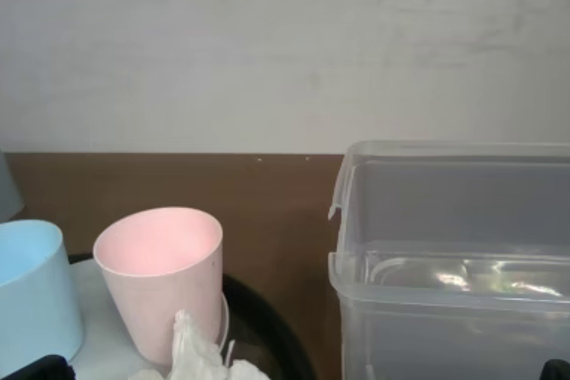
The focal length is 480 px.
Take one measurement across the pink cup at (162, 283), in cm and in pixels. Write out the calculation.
Real span: about 7.0 cm
Edge pixels: (116, 305), (219, 257)
Apparent span = sqrt((219 - 116)^2 + (305 - 257)^2) = 114 px
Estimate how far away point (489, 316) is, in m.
0.225
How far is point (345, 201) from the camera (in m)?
0.309
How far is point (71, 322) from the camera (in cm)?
32.2
